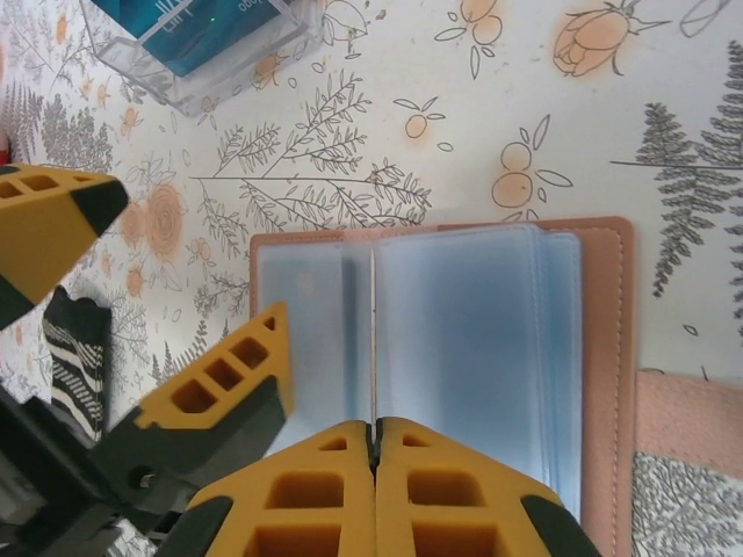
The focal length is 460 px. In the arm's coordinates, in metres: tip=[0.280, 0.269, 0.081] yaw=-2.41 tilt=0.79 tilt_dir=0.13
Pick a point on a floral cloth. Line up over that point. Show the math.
Floral cloth: at (604, 128)
Where the gripper would land: (496, 385)
Error right in the image ≈ 0.027 m
Error up in the image ≈ 0.074 m
Image right, in the arm's axes = (cos(yaw), sin(yaw)) = (cos(-2.41), sin(-2.41)) = (-0.744, -0.668)
Image up, in the arm's axes = (-sin(yaw), cos(yaw)) = (0.668, -0.744)
Move = error right × image right + error up × image up = 0.027 × (-0.744, -0.668) + 0.074 × (0.668, -0.744) = (0.029, -0.073) m
Target = tip + move = (0.280, 0.269) + (0.029, -0.073) = (0.309, 0.196) m
Distance to move = √(0.029² + (-0.073)²) = 0.079 m
Lined up before the move (within 0.02 m)? 0.079 ≥ 0.02, so no
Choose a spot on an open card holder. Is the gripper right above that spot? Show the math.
Open card holder: at (604, 348)
Where the gripper would land: (496, 385)
Error right in the image ≈ 0.028 m
Error up in the image ≈ 0.014 m
Image right, in the arm's axes = (cos(yaw), sin(yaw)) = (cos(-2.41), sin(-2.41)) = (-0.744, -0.668)
Image up, in the arm's axes = (-sin(yaw), cos(yaw)) = (0.668, -0.744)
Move = error right × image right + error up × image up = 0.028 × (-0.744, -0.668) + 0.014 × (0.668, -0.744) = (-0.011, -0.029) m
Target = tip + move = (0.280, 0.269) + (-0.011, -0.029) = (0.269, 0.240) m
Distance to move = √((-0.011)² + (-0.029)²) = 0.031 m
Lined up (within 0.02 m)? 0.031 ≥ 0.02, so no
